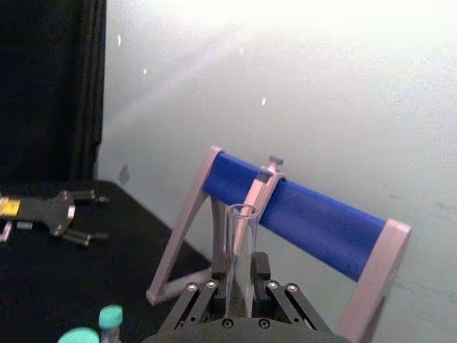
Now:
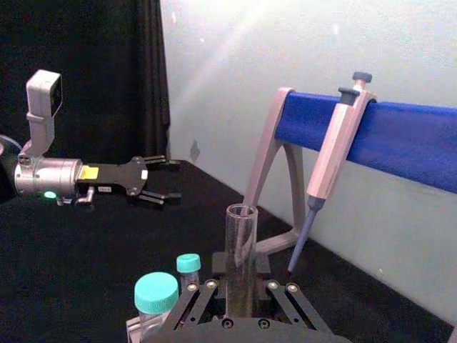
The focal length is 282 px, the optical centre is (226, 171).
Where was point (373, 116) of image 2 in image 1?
[281, 191]
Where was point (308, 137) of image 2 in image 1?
[231, 198]
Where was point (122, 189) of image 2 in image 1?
[45, 227]
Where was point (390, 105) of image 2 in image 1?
[295, 186]
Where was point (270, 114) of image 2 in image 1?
[201, 169]
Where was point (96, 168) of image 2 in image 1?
[17, 203]
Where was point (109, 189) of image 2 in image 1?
[30, 225]
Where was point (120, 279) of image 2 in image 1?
[28, 323]
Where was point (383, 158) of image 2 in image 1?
[286, 228]
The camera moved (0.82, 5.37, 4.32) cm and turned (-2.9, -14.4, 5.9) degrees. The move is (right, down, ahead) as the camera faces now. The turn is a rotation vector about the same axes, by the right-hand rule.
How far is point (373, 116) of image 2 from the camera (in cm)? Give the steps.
Match in image 1: (281, 191)
Lens distortion: small
Corrected for the turn = (281, 191) rotated by (2.9, 14.4, -5.9) degrees = (361, 168)
Disparity in y = 168 − 116 = 52 px
Pixels from centre = 168 − 171 = -3 px
Depth = (focal length × move down − pixels from centre × move ahead) ÷ disparity = (282 × 5.37 − (-3) × 4.32) ÷ 52 = (1514.34 − (-12.96)) ÷ 52 = 1527.3 ÷ 52 = 29.4 cm
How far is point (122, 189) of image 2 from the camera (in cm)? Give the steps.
Match in image 1: (45, 227)
Lens distortion: small
Corrected for the turn = (45, 227) rotated by (2.9, 14.4, -5.9) degrees = (139, 220)
Disparity in y = 220 − 189 = 31 px
Pixels from centre = 220 − 171 = 49 px
Depth = (focal length × move down − pixels from centre × move ahead) ÷ disparity = (282 × 5.37 − 49 × 4.32) ÷ 31 = (1514.34 − 211.68) ÷ 31 = 1302.66 ÷ 31 = 42.0 cm
